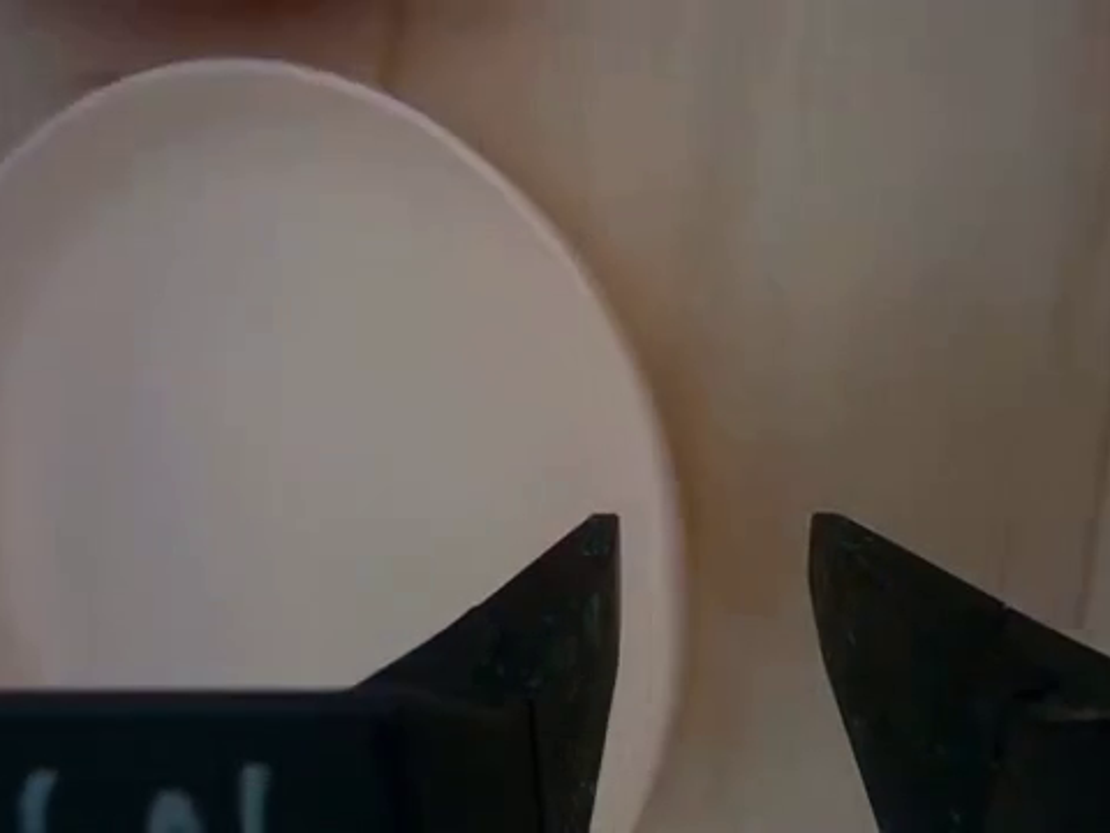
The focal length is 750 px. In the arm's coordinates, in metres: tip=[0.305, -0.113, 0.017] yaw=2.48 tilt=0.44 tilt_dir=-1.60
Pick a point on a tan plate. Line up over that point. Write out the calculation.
Tan plate: at (278, 394)
Going straight down, the gripper lands at: (749, 534)
Offset right in the picture: about -0.099 m
Offset up in the picture: about 0.025 m
Picture right, in the arm's axes = (cos(yaw), sin(yaw)) = (cos(2.48), sin(2.48)) = (-0.789, 0.614)
Picture up, in the arm's axes = (-sin(yaw), cos(yaw)) = (-0.614, -0.789)
Move = offset right * picture right + offset up * picture up = -0.099 * (-0.789, 0.614) + 0.025 * (-0.614, -0.789) = (0.063, -0.081) m
Target = tip + move = (0.305, -0.113) + (0.063, -0.081) = (0.368, -0.194) m
Distance to move = sqrt(0.063^2 + (-0.081)^2) = 0.103 m
Lined up before moving (within 0.02 m)? 0.103 >= 0.02, so no
